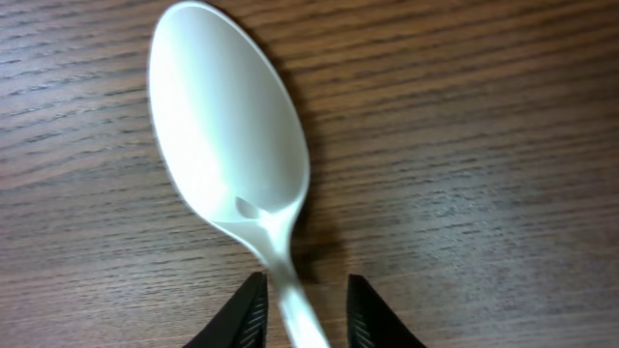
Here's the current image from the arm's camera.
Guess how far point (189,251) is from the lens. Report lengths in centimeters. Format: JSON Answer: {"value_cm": 9.7}
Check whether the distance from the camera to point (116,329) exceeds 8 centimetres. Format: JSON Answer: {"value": true}
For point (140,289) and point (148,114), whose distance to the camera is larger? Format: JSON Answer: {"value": "point (140,289)"}
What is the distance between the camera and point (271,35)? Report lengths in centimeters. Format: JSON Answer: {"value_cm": 7.4}
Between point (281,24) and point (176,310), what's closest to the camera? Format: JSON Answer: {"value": "point (281,24)"}
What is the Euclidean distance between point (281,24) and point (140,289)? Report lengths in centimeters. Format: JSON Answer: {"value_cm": 9.3}
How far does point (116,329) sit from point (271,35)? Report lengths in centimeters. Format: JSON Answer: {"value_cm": 11.1}
